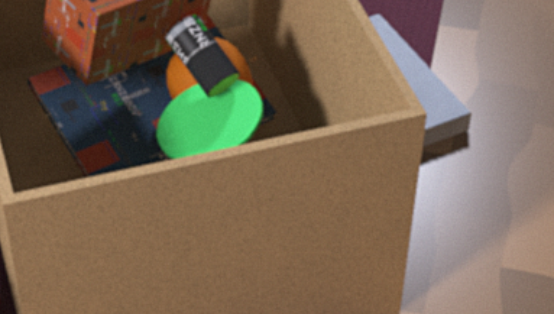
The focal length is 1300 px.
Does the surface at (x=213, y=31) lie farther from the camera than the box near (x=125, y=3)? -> yes
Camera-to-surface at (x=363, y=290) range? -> 1.040 meters
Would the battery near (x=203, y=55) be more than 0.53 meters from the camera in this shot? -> yes
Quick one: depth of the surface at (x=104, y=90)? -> 1.152 meters
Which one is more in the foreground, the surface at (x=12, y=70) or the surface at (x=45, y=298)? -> the surface at (x=45, y=298)
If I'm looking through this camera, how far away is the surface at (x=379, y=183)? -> 0.957 meters
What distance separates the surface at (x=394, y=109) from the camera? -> 0.962 meters
